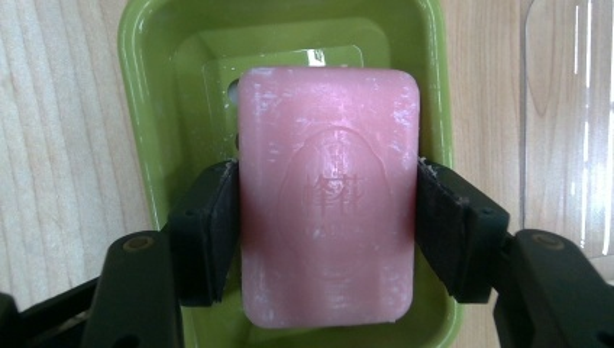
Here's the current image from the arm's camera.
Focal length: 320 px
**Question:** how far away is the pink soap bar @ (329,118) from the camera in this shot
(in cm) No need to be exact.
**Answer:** 7 centimeters.

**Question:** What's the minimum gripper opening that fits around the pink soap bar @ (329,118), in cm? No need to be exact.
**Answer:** Close to 4 centimeters.

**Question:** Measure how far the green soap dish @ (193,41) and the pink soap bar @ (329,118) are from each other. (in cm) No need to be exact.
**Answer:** Roughly 6 centimeters.

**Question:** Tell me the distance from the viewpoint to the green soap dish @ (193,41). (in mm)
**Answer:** Depth: 98 millimeters.

